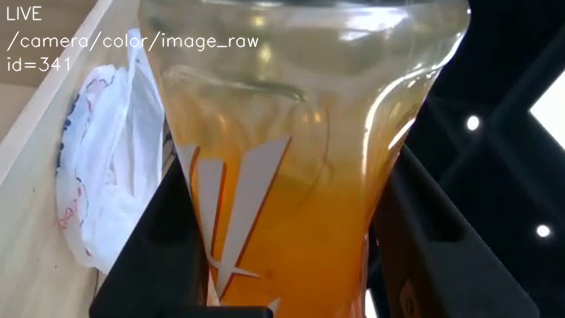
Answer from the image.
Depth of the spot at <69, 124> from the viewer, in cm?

40.0 centimeters

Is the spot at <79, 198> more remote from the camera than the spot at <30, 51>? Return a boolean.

False

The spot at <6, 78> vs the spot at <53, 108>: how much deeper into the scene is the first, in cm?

56.7 centimeters

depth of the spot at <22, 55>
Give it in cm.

96.8 centimeters

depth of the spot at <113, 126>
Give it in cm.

44.8 centimeters

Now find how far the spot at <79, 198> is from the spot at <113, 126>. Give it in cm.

9.7 centimeters

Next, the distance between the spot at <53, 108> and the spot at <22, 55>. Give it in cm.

80.4 centimeters

